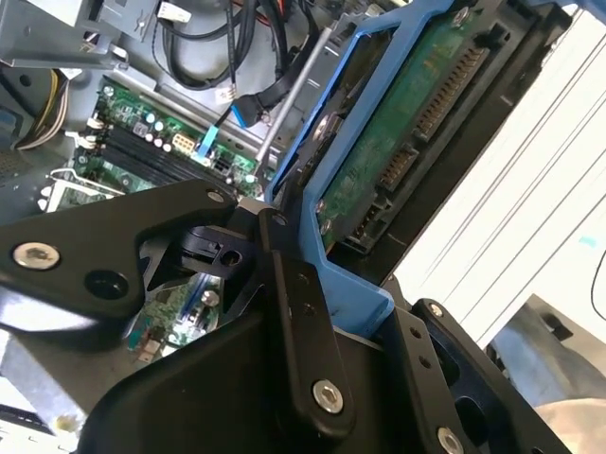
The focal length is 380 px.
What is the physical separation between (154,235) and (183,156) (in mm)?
296

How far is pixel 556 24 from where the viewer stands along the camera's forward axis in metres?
0.094

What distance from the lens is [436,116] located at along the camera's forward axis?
103 mm

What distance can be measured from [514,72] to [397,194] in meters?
0.043

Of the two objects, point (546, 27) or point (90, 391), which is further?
point (546, 27)

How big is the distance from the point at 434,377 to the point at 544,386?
2.909 feet

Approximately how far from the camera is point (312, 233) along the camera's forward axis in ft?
0.384

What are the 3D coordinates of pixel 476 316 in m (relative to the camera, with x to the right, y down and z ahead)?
(0.223, 0.115, 0.476)

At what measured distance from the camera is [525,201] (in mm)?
417

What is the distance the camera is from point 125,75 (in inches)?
13.39

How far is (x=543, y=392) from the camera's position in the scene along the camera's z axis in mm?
766

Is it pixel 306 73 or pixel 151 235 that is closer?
pixel 151 235

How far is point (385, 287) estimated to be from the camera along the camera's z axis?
4.62 inches

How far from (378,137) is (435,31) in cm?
3.5

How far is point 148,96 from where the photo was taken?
351 mm

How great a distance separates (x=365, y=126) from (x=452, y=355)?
3.01 inches

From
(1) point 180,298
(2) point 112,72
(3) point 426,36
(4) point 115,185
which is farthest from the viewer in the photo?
(1) point 180,298

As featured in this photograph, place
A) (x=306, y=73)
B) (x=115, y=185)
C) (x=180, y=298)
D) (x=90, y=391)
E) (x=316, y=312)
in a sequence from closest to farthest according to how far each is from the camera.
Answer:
1. (x=90, y=391)
2. (x=316, y=312)
3. (x=306, y=73)
4. (x=115, y=185)
5. (x=180, y=298)

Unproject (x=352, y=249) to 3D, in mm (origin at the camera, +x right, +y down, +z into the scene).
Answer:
(15, 7, 115)

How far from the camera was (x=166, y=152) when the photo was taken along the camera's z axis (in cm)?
35.5

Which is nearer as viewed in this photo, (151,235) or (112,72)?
(151,235)

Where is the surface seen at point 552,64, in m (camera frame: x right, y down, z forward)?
(0.245, -0.158, 0.362)

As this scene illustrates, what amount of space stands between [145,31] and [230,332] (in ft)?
0.944
